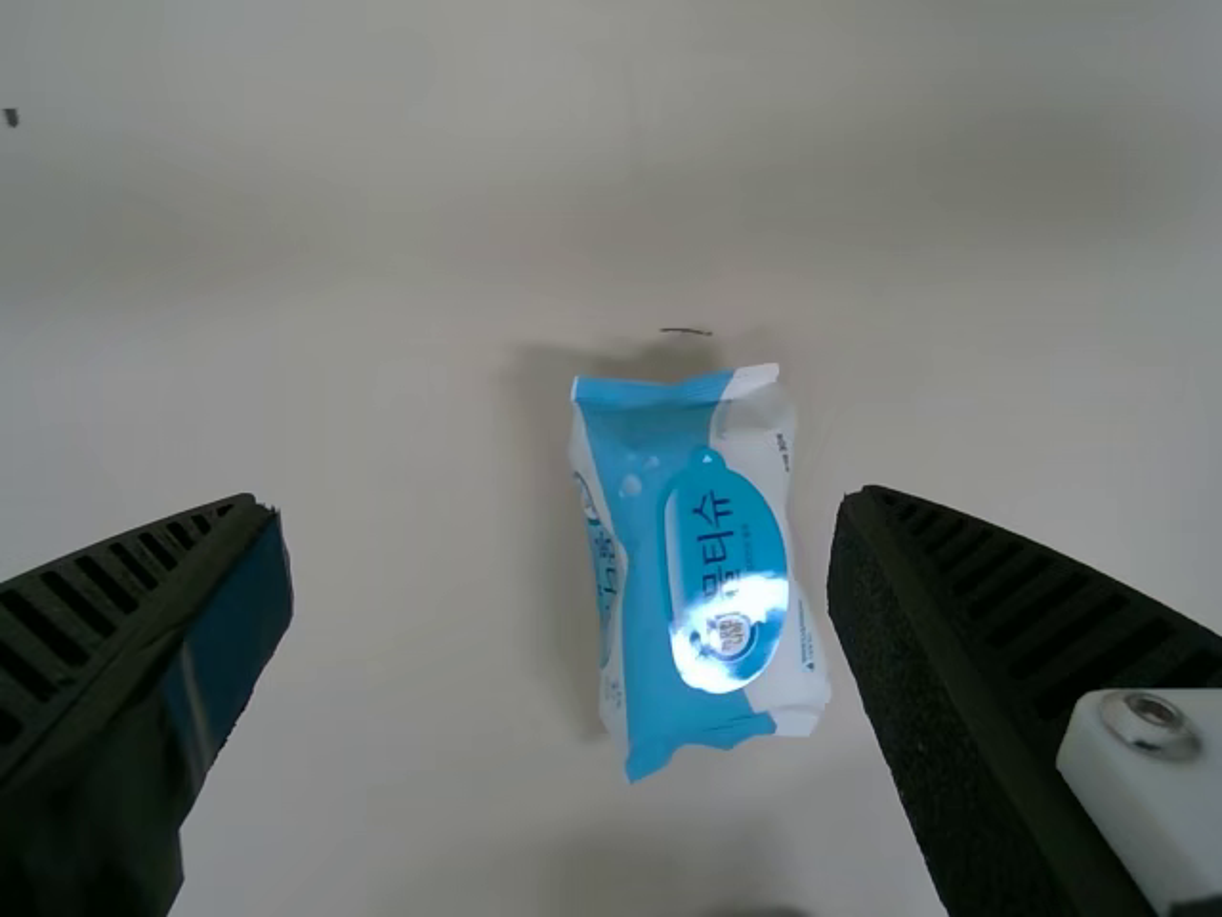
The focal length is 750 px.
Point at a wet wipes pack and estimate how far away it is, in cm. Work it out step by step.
Pixel: (711, 654)
Edge pixels: (677, 384), (720, 747)
Size in the image = √((720 − 677)² + (747 − 384)²) = 366 px
Real size ≈ 13.4 cm
Distance from the camera = focal length × real size ÷ size in the image = 750 × 13.4 ÷ 366 = 27.5 cm
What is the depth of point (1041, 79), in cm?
37.9
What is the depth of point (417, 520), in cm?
28.3
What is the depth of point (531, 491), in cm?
29.6
